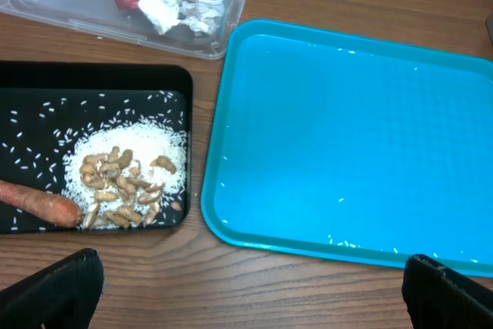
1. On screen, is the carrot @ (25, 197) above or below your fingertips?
Above.
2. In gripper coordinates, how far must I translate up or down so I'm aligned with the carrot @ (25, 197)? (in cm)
10.2 cm down.
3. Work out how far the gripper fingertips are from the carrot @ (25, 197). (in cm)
31.0 cm.
